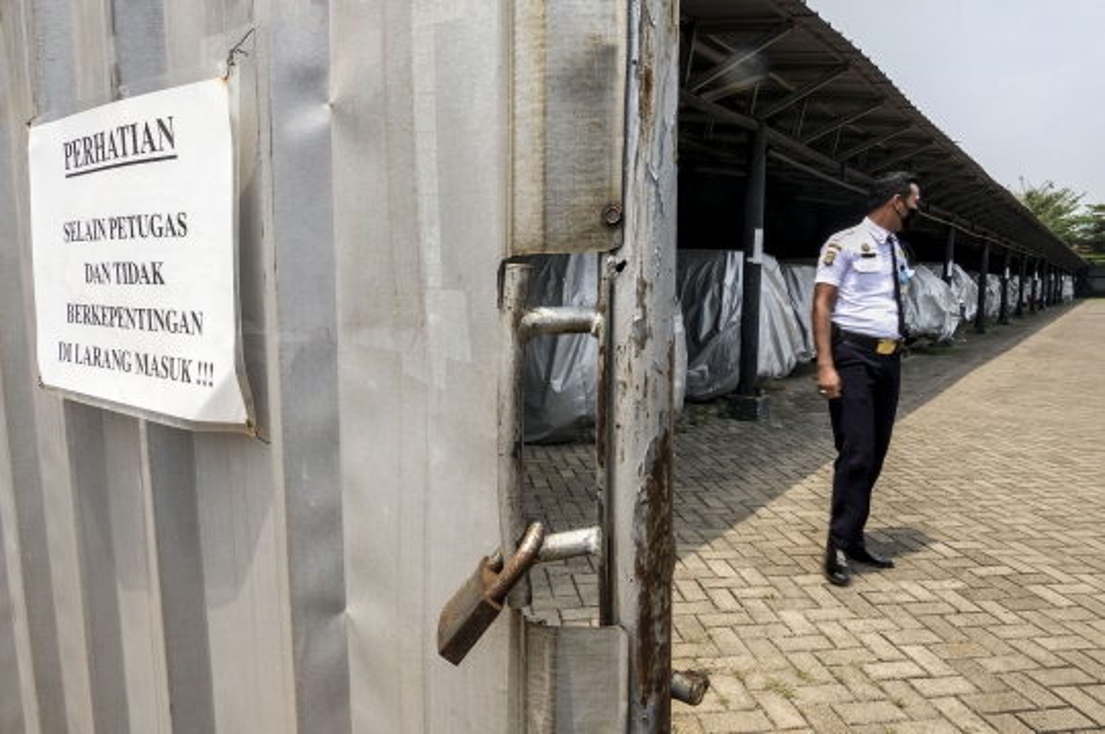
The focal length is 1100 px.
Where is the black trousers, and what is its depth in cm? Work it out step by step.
Pixel: (860, 436)
Edge pixels: (846, 548), (870, 352)
Apparent span = √((870 − 846)² + (548 − 352)²) = 197 px
Actual span ≈ 82.9 cm
Depth = focal length × actual span / apparent span = 1100 × 82.9 / 197 = 462.9 cm
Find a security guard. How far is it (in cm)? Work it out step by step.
Pixel: (862, 360)
Edge pixels: (842, 585), (882, 176)
Apparent span = √((882 − 842)² + (585 − 176)²) = 411 px
Actual span ≈ 173.3 cm
Depth = focal length × actual span / apparent span = 1100 × 173.3 / 411 = 463.8 cm
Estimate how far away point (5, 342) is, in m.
2.792
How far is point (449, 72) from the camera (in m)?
1.830
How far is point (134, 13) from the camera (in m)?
2.269
